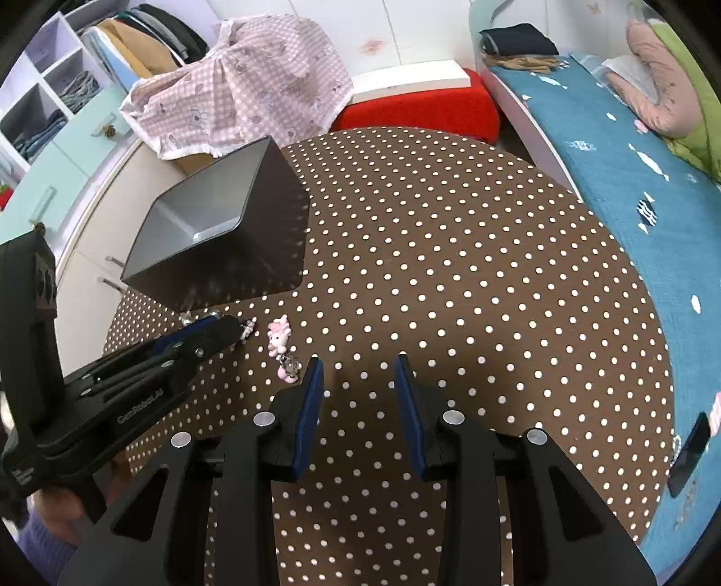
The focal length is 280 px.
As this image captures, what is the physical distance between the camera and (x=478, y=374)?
131 millimetres

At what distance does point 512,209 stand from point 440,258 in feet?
0.218

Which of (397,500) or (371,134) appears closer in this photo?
(397,500)

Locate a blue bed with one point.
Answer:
[631,180]

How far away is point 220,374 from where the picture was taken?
0.594ft

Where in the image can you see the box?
(216, 235)

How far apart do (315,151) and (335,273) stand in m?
0.159

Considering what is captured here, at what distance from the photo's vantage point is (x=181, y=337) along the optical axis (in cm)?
15.8

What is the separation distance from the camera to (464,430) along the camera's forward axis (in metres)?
0.069

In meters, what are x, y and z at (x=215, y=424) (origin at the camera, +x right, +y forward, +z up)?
(-0.100, 0.166, -0.088)

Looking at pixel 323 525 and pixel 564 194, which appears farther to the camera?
pixel 564 194

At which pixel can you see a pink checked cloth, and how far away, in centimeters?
(253, 90), 58.0 centimeters

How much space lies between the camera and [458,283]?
15.5 cm

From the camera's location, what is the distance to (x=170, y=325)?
0.223m

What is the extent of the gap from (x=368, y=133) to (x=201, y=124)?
28.79 inches

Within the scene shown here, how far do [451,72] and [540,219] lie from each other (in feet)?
3.953

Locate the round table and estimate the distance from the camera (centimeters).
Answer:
(451, 253), 16.4 centimeters

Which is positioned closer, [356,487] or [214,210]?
[356,487]

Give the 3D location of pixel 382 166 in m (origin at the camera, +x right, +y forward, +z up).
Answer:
(0.023, 0.216, 0.113)

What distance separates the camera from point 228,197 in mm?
223

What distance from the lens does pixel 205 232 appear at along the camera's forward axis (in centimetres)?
25.9

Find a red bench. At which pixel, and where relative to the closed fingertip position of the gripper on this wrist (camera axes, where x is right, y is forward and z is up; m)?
(419,111), offset (0.273, 0.838, 0.842)
